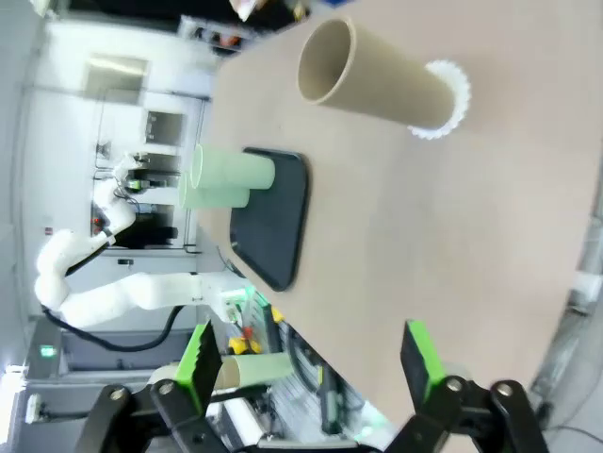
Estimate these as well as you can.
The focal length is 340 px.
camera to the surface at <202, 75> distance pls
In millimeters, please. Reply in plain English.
In camera coordinates, the surface at <202, 75> has a depth of 3984 mm.

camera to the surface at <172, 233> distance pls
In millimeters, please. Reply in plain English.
In camera coordinates, the surface at <172, 233> has a depth of 4298 mm.

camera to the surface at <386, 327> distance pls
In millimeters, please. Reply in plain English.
In camera coordinates, the surface at <386, 327> has a depth of 418 mm.

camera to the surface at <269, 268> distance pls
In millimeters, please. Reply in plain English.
In camera coordinates, the surface at <269, 268> has a depth of 691 mm.

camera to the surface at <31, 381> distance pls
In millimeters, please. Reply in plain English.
In camera coordinates, the surface at <31, 381> has a depth of 2615 mm.

